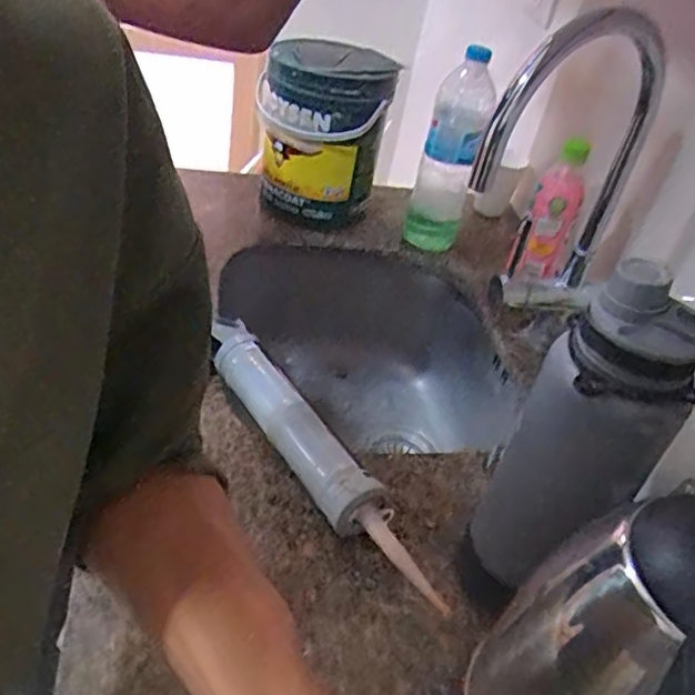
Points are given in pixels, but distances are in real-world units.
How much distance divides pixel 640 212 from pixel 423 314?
326 millimetres

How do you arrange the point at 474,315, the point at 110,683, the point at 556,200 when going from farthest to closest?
the point at 474,315
the point at 556,200
the point at 110,683

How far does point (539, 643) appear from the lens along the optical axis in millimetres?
436

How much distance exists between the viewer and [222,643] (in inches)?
11.30

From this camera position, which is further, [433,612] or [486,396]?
[486,396]

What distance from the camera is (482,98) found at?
0.907 metres

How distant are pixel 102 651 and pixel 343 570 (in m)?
0.187

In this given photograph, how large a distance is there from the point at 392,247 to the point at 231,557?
77.8cm

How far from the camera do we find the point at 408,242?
39.83 inches

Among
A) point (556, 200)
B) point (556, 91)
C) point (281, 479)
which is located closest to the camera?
point (281, 479)

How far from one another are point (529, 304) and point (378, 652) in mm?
473

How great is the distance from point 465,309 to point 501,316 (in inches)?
3.04

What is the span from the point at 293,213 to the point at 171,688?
2.159 feet

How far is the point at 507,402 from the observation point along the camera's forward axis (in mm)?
888

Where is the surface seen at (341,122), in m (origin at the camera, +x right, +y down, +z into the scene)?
(-0.008, -0.292, 0.882)

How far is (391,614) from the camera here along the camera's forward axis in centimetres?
53.0

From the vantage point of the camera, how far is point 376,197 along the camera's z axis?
3.573 ft

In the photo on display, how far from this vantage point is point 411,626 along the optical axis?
524 mm

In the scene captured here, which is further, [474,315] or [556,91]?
[556,91]

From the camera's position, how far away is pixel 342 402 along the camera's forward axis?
107.2 cm

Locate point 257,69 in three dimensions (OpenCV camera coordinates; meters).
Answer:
(-0.122, -0.375, 0.916)

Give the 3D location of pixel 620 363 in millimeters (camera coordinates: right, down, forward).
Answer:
(155, 9, 386)

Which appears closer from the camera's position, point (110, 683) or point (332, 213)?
point (110, 683)
